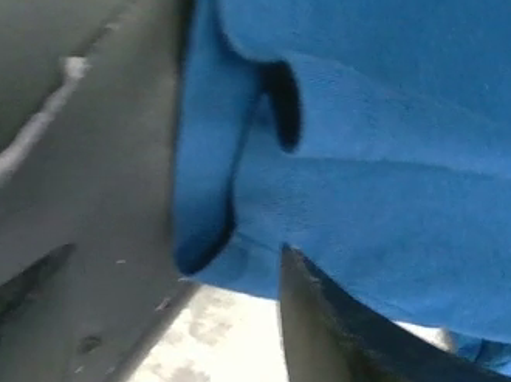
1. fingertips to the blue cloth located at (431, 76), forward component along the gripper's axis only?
0.052 m
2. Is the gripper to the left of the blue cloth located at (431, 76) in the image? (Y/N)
Y
